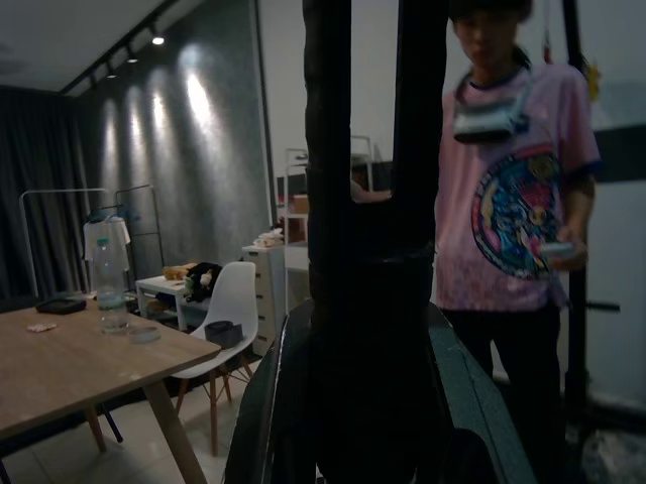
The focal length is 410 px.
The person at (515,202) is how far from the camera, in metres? 1.062 m
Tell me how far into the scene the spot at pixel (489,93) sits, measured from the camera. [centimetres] 110.9 cm
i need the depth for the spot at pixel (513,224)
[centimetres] 106.8 cm
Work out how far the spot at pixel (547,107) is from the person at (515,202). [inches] 9.7 in
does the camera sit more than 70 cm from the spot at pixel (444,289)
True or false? true
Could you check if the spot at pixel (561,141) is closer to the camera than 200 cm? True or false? true
